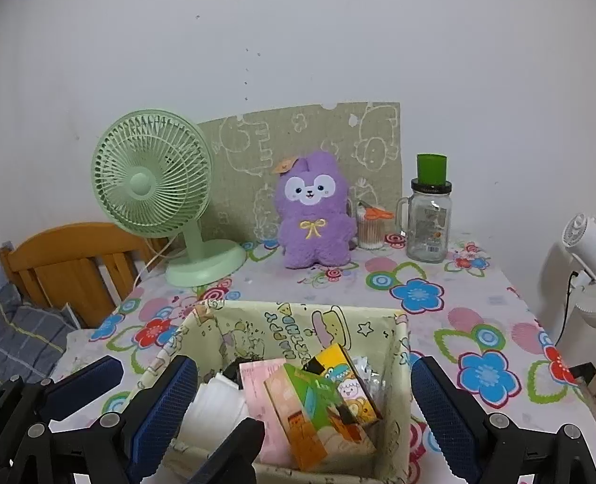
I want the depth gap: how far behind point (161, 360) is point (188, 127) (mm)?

176

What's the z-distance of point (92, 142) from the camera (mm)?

590

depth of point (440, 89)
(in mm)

480

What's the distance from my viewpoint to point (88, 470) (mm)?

40

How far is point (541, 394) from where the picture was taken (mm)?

197

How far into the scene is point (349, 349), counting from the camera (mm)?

243

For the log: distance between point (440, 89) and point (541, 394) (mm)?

549

